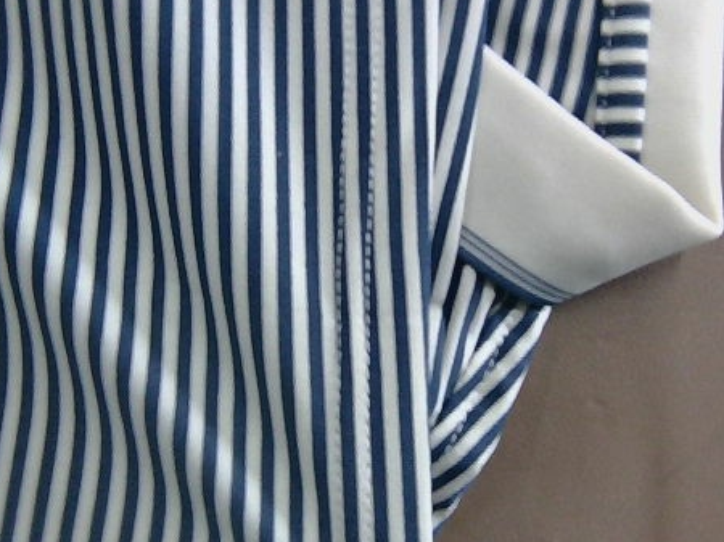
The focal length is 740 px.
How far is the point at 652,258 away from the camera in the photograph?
0.17 m

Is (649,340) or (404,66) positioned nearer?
(404,66)

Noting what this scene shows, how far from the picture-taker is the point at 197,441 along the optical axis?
16.6cm

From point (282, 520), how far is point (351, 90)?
9.6 centimetres

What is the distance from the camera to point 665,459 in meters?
0.18

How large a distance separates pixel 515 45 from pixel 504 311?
0.208 feet

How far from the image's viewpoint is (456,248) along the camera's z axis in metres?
0.17

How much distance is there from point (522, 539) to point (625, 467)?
0.102 ft

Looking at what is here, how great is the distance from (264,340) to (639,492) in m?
0.10

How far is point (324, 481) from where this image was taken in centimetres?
16.2

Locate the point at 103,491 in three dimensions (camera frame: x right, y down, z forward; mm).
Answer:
(-60, 52, 173)

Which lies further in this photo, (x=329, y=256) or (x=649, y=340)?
(x=649, y=340)

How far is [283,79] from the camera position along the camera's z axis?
16.4 cm

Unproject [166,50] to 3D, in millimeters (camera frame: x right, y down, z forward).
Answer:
(-42, -47, 160)

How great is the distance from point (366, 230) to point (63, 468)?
0.09 metres

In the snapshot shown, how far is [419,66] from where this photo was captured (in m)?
0.16

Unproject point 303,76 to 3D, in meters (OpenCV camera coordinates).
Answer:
(-0.013, -0.043, 0.164)

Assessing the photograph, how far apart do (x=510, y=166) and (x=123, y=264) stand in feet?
0.30

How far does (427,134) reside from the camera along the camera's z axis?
0.533 feet

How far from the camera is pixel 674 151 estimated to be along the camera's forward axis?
17.1 centimetres
